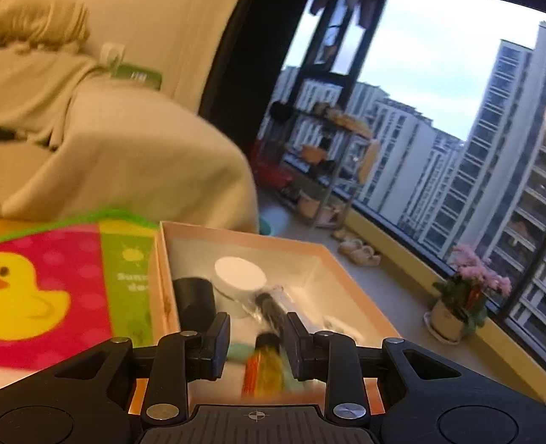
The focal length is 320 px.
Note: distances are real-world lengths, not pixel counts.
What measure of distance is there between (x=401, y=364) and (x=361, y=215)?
234.0 cm

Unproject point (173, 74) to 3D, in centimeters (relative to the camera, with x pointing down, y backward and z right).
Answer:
(-42.3, -80.1, -27.7)

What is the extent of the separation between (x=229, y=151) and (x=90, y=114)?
202 millimetres

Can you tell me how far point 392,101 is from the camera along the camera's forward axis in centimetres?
236.2

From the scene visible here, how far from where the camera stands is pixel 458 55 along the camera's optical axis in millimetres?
1871

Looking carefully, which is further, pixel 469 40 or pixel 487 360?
pixel 469 40

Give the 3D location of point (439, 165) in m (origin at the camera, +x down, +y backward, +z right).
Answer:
(-0.442, -2.128, 1.254)

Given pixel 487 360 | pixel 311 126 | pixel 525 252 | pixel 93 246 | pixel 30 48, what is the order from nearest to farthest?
pixel 93 246 < pixel 30 48 < pixel 487 360 < pixel 525 252 < pixel 311 126

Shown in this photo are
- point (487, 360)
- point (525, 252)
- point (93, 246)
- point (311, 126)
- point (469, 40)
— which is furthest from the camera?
point (311, 126)

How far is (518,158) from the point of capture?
166.1cm

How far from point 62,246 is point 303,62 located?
3.155 metres

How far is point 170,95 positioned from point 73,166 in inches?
21.57

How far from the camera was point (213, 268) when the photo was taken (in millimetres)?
298

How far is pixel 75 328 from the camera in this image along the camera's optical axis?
0.687ft

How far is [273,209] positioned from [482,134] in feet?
5.538

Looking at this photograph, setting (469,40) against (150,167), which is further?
(469,40)

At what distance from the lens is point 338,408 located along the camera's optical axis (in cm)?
5.9

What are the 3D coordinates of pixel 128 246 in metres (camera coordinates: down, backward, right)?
(0.027, -0.337, -0.166)

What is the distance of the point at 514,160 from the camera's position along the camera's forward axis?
5.535 feet

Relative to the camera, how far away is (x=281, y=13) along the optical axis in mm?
792

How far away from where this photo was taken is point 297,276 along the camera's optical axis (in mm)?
378

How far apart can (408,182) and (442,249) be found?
1.905ft

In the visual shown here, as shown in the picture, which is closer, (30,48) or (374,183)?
(30,48)
